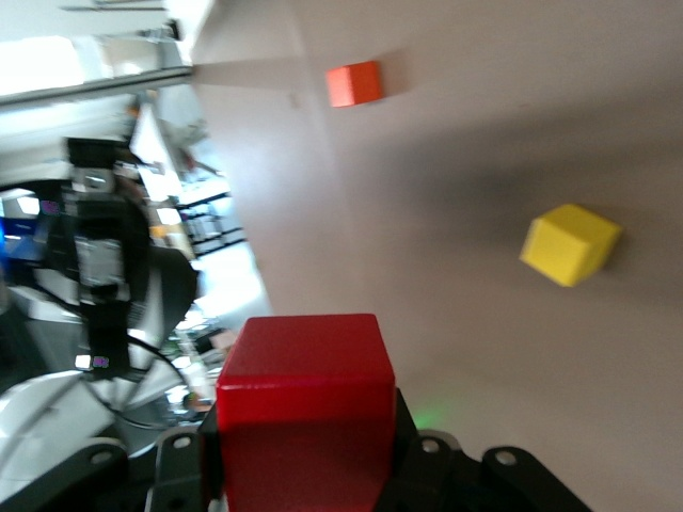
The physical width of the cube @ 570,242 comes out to 7.2 centimeters.
